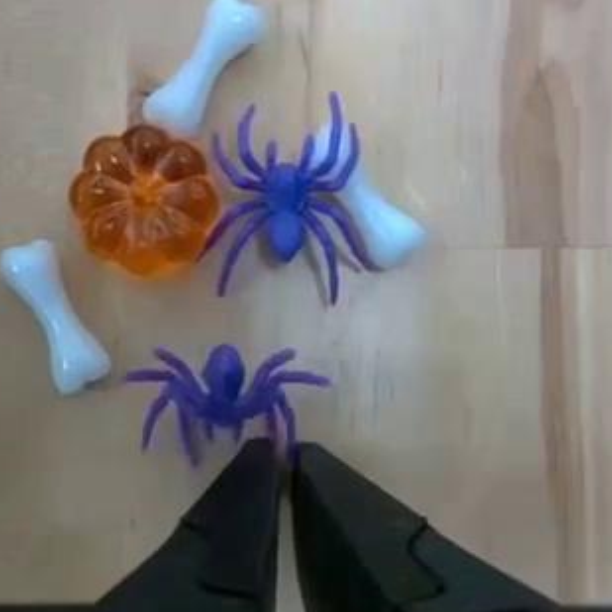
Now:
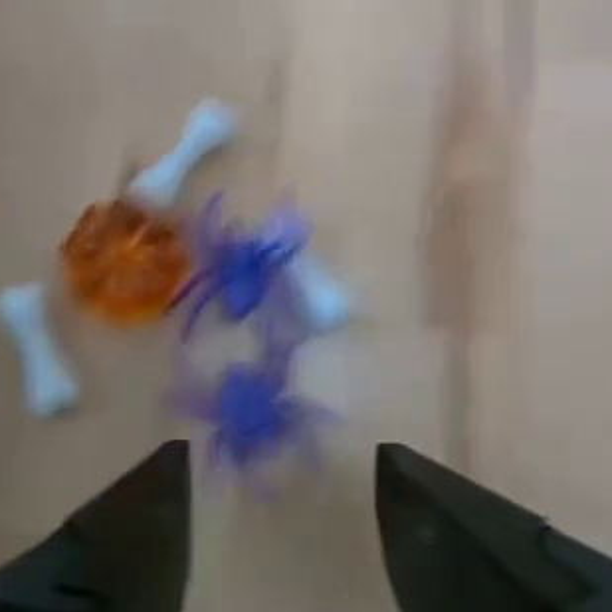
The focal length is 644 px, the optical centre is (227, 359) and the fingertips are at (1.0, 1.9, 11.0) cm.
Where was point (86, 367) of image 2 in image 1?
[112, 330]
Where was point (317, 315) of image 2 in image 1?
[377, 250]
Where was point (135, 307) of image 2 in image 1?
[160, 258]
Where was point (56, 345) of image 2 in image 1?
[75, 308]
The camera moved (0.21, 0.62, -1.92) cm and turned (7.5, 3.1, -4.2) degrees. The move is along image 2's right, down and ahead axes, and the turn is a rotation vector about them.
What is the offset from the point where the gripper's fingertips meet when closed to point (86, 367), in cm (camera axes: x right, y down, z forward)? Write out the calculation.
In image 1: (112, 330)
Lens distortion: small
Without the rotation = (112, 330) rotated by (-7.5, -3.1, 4.2) degrees = (75, 405)
Disparity in y = 405 - 367 = 38 px
Pixels from centre = 405 - 359 = 46 px
Depth = (focal length · move down - pixels from centre · move ahead) / disparity = (644 · 0.62 - 46 · (-1.92)) / 38 = (399.28 - (-88.32)) / 38 = 487.6 / 38 = 12.8 cm
Right of the camera = (x - centre x) · depth / focal length = (86 - 227) · 12.8 / 644 = -2.8 cm
Down from the camera = (y - centre y) · depth / focal length = (367 - 359) · 12.8 / 644 = 0.2 cm
Offset = (right, down, depth) - fingertips = (-2.8, 0.2, 12.8) - (1.0, 1.9, 11.0) = (-3.8, -1.7, 1.8) cm
Would closing now pinch that exact spot? no
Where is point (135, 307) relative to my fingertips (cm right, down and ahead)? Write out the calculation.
In image 1: (160, 258)
Lens distortion: small
Without the rotation = (160, 258) rotated by (-7.5, -3.1, 4.2) degrees = (130, 337)
Disparity in y = 337 - 307 = 30 px
Pixels from centre = 337 - 359 = -22 px
Depth = (focal length · move down - pixels from centre · move ahead) / disparity = (644 · 0.62 - (-22) · (-1.92)) / 30 = (399.28 - 42.24) / 30 = 357.04 / 30 = 11.9 cm
Right of the camera = (x - centre x) · depth / focal length = (135 - 227) · 11.9 / 644 = -1.7 cm
Down from the camera = (y - centre y) · depth / focal length = (307 - 359) · 11.9 / 644 = -1.0 cm
Offset = (right, down, depth) - fingertips = (-1.7, -1.0, 11.9) - (1.0, 1.9, 11.0) = (-2.7, -2.9, 0.9) cm
Would closing now pinch that exact spot? no
